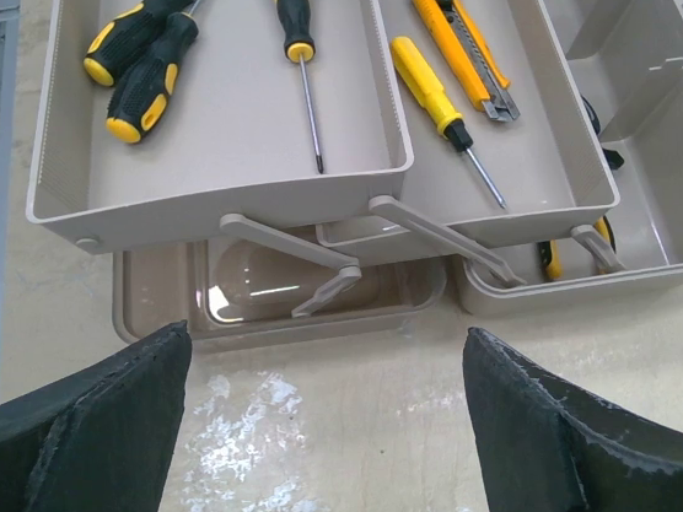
- 60 cm — is the surface at (536, 311) closer than that to the camera? Return a boolean.
= true
- Quick one: how much further out is the surface at (635, 225) than the surface at (74, 389)? Give it in cm.
= 36.2
- Say whether the surface at (367, 151) is located less than 12 cm from the camera that shot this. Return a boolean.
= false
- Where along the depth axis is the surface at (214, 213), counting from the camera? Give it in cm.
= 24.1
